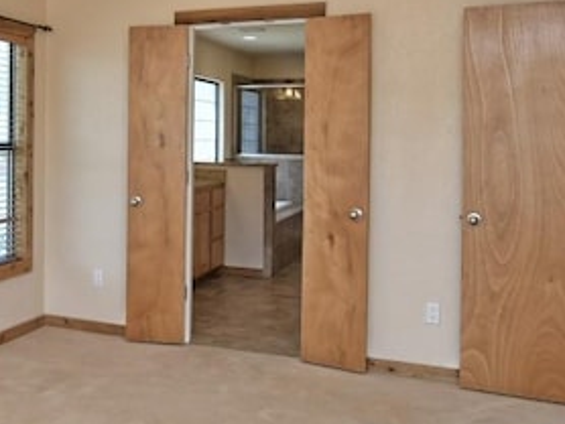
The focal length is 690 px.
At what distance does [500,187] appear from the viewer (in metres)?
3.92

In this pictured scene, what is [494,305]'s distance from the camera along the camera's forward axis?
3.98m

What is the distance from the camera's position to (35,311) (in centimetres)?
465

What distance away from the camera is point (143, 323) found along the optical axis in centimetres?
450

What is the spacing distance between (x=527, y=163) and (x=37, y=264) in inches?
122

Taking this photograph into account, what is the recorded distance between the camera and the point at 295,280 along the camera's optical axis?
6530 millimetres

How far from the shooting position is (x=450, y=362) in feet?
13.7

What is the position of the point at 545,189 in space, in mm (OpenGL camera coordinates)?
(1307, 136, -3870)

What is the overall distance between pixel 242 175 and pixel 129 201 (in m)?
2.09

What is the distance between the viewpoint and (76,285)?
15.4 feet

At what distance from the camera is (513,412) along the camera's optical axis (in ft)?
12.4

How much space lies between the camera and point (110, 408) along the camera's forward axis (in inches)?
133

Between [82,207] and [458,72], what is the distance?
2.55 m

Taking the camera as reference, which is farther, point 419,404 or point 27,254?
point 27,254

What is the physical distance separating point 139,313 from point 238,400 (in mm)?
1169

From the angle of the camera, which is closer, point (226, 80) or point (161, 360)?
point (161, 360)

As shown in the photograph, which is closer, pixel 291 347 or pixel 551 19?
pixel 551 19

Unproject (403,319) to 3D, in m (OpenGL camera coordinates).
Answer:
(0.65, -0.60, -4.23)

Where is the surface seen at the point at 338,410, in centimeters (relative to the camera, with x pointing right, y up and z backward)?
(24, -95, -360)

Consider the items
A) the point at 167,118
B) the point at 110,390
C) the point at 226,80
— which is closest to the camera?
the point at 110,390

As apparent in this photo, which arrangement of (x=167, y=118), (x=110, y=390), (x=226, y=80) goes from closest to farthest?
(x=110, y=390) < (x=167, y=118) < (x=226, y=80)

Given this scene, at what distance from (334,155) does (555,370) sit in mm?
1545

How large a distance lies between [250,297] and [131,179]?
1794 millimetres
